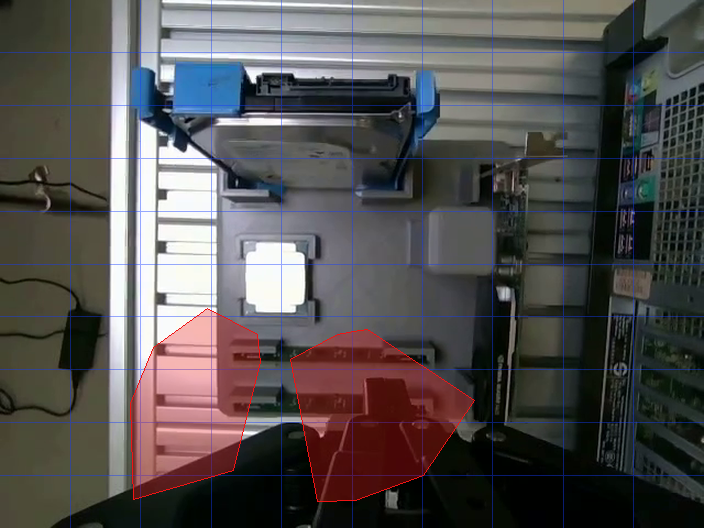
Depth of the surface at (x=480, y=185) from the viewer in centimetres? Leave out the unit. 28.1
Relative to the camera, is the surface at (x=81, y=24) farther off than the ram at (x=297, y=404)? yes
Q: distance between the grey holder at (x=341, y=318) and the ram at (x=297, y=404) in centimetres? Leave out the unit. 7.1
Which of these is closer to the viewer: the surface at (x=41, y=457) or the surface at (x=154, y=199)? surface at (x=154, y=199)
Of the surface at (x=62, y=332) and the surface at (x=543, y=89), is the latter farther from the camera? no
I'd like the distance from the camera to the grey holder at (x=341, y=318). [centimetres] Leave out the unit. 32.1
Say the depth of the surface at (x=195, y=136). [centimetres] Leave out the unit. 18.8
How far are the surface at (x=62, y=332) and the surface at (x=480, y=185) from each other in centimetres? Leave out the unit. 133.3
